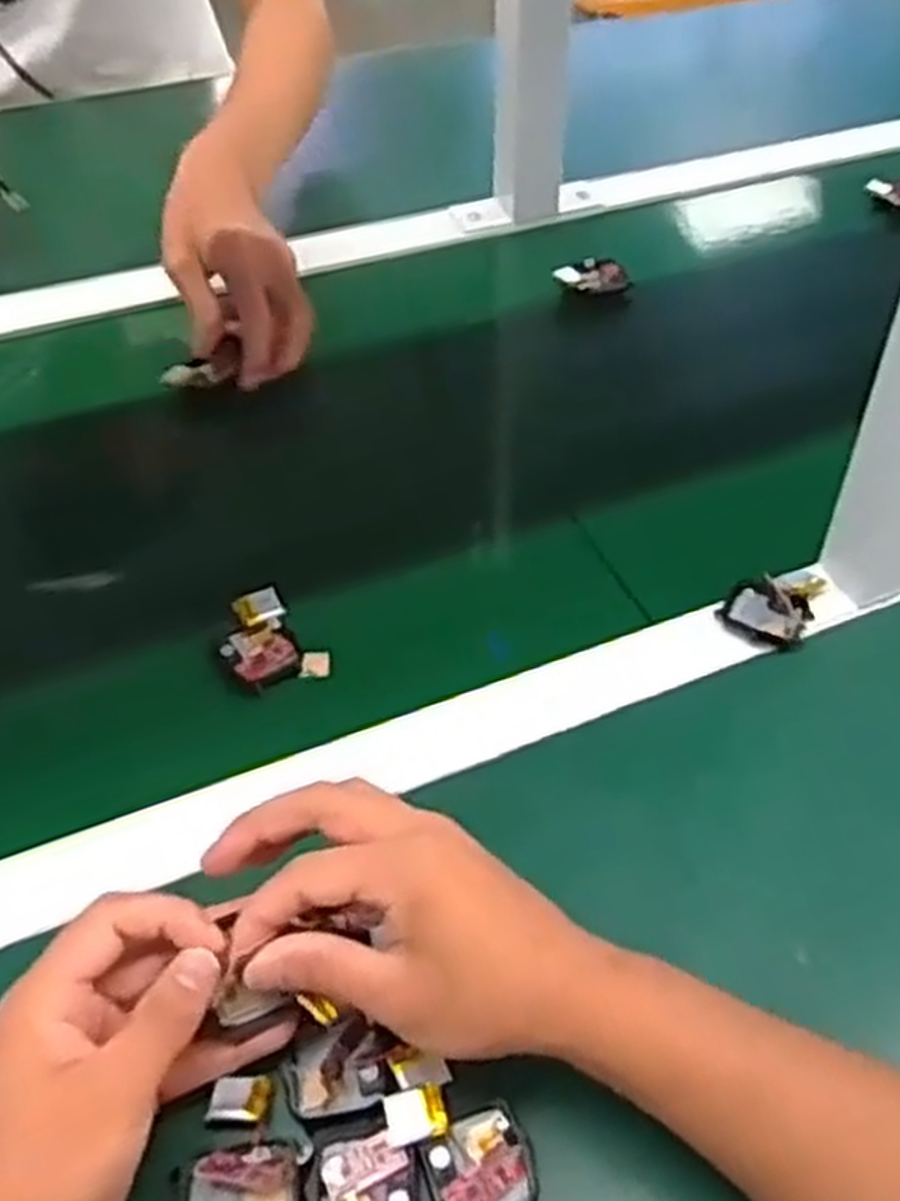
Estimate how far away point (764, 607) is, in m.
0.618
